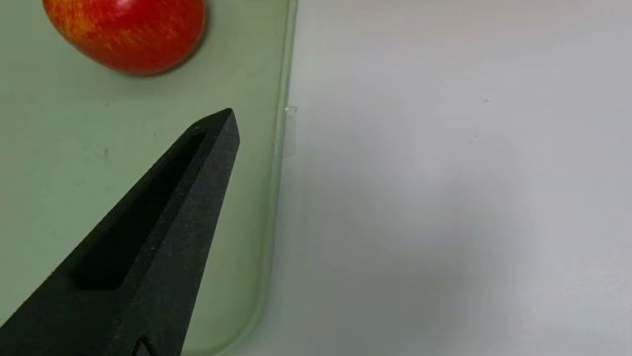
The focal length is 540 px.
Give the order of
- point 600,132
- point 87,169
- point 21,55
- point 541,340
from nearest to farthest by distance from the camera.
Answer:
point 541,340
point 600,132
point 87,169
point 21,55

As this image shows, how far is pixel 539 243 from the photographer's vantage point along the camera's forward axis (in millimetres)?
254

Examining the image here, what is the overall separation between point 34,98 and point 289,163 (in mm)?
175

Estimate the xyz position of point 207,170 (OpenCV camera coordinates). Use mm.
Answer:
(-20, -2, 104)

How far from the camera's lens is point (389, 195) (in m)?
0.281

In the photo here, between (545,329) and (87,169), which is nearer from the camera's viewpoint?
(545,329)

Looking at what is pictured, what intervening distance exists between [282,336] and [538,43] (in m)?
0.209

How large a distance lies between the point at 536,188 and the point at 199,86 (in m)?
0.203

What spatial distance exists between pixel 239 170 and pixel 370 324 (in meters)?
0.111

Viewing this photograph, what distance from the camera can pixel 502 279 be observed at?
253mm

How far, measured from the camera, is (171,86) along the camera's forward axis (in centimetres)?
33.8

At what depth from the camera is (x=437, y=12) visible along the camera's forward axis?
31.1cm

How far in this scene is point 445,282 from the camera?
0.259 m

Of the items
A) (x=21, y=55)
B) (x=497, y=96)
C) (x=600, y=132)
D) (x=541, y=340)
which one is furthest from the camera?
(x=21, y=55)

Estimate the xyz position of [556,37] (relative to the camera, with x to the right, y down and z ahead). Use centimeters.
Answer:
(13.6, -8.0, 28.7)

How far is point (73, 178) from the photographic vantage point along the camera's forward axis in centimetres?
33.2

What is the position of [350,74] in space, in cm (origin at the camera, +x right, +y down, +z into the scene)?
(2.0, -6.0, 31.1)

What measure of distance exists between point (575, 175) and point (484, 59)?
3.27 inches

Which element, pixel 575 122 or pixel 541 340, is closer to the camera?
pixel 541 340

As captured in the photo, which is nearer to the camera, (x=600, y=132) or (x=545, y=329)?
(x=545, y=329)

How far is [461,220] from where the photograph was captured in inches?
10.53

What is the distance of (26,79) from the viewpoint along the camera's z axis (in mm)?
368

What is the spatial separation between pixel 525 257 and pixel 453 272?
3.6 centimetres
